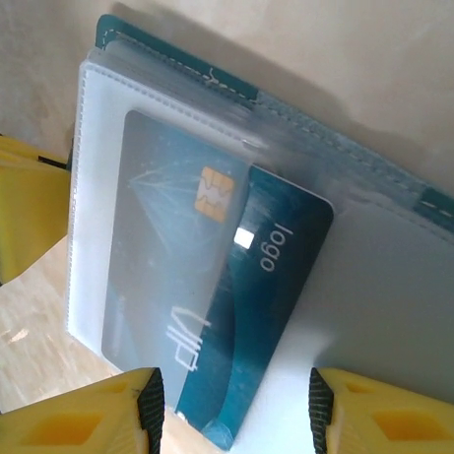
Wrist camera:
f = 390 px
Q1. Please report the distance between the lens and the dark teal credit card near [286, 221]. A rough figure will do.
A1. 8 cm

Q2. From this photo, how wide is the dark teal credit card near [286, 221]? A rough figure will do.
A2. 2 cm

